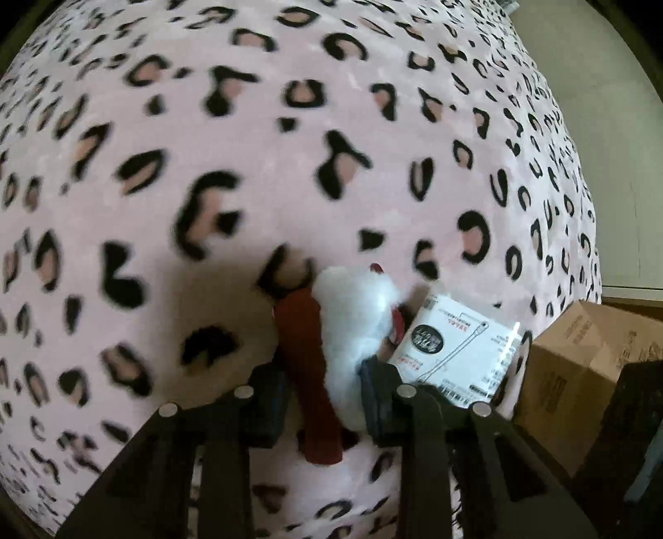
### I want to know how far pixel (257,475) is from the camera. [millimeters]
118 millimeters

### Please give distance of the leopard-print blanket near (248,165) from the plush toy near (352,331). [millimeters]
91 millimeters

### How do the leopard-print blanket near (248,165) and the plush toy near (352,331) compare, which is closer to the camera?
the plush toy

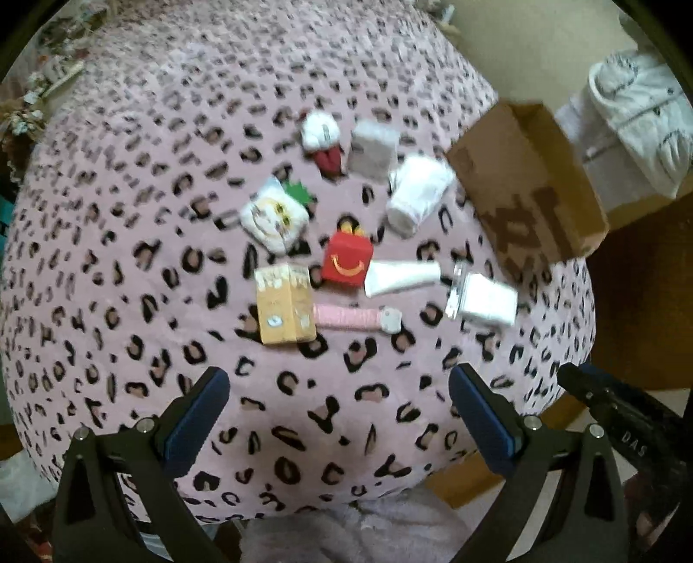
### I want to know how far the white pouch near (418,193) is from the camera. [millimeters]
341 millimeters

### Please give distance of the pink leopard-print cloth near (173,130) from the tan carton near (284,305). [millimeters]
381 millimeters

